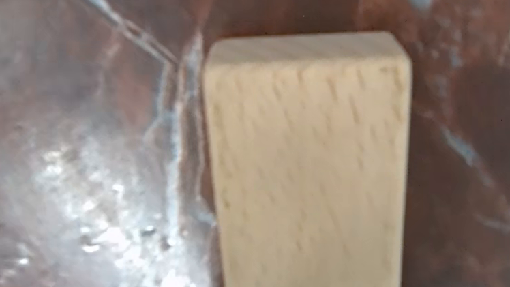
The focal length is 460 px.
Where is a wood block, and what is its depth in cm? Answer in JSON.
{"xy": [308, 99], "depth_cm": 6.4}
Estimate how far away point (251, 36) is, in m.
0.075
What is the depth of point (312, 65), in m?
0.063
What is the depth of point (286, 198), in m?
0.069
